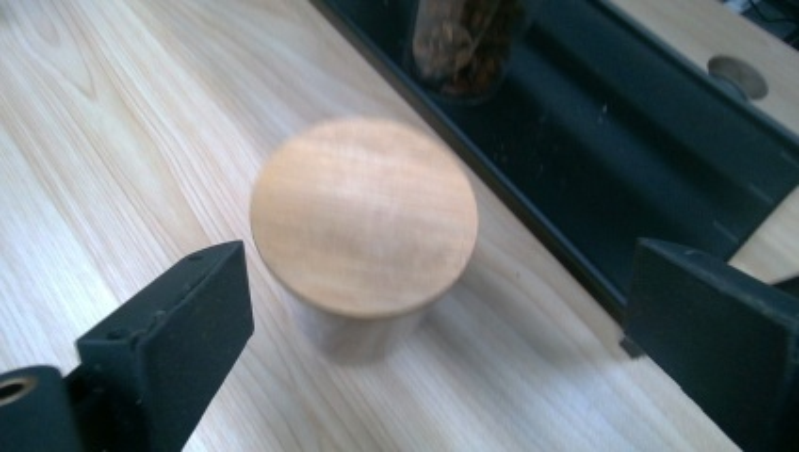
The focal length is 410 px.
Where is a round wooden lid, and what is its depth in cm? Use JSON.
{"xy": [364, 206], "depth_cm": 12.1}
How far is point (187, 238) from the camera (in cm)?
19.6
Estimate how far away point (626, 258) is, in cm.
21.0
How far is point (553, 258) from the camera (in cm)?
22.1
